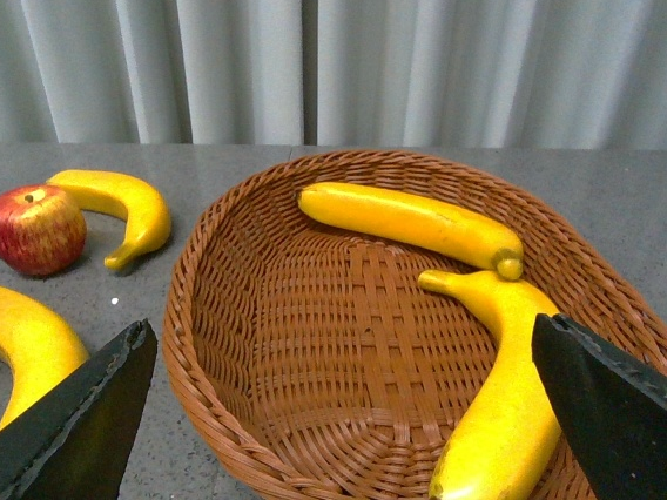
Tell me how far into the scene the apple sits, measured from the camera.
=> 36.1 centimeters
Left or right of the claw is the curved banana @ 464,235?
=> Right
Give the depth of the wicker basket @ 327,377 relative to the camera.
=> 27.8 centimeters
How far in front of the tool tip does the curved banana @ 464,235 sit along the tool axis, ignoring sideways offset?
=> 21.8 centimeters
